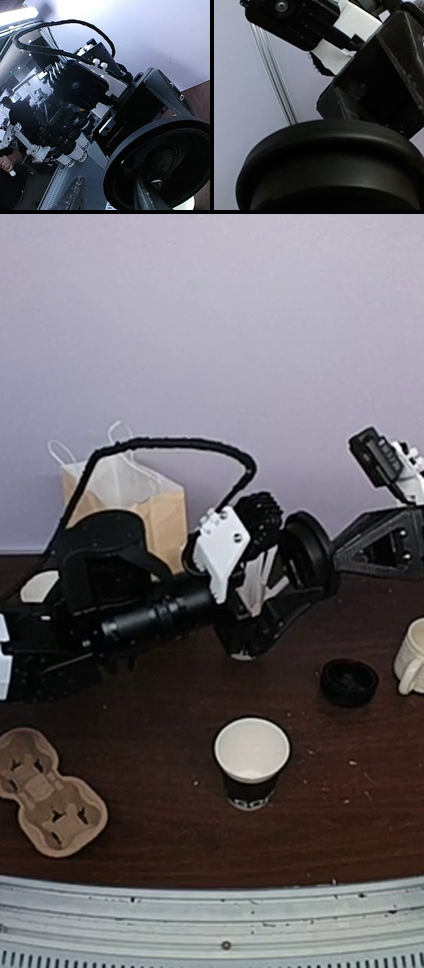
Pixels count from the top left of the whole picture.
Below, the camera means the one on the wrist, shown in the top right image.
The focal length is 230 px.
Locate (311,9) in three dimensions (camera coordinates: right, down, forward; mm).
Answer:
(-5, -54, 120)

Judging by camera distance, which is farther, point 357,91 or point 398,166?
point 357,91

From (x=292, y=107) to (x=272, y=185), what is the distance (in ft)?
2.606

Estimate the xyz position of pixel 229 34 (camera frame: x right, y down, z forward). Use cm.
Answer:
(-29.5, -23.3, 68.5)

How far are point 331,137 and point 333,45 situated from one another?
99 mm

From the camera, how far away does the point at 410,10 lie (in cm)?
12.6

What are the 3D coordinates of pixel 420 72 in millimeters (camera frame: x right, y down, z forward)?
(40, -13, 83)

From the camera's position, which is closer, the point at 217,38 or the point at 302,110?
the point at 217,38

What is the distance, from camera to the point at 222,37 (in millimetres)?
664

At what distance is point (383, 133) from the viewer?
2.77 inches

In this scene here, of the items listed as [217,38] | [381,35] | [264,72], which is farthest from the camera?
[264,72]

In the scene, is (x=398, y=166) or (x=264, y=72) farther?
(x=264, y=72)

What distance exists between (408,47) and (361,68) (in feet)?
0.142

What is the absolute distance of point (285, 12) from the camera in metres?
0.121

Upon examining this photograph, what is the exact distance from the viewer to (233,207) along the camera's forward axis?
1.983 ft

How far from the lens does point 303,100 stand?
2.694ft

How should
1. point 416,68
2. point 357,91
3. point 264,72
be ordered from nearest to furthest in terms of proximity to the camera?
1. point 416,68
2. point 357,91
3. point 264,72

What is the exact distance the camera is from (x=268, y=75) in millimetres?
806

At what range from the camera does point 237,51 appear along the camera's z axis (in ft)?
2.319

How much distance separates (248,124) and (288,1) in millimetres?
638

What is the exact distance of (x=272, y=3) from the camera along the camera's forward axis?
0.116 metres

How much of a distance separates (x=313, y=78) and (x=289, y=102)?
0.504ft

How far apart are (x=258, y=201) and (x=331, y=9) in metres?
0.104
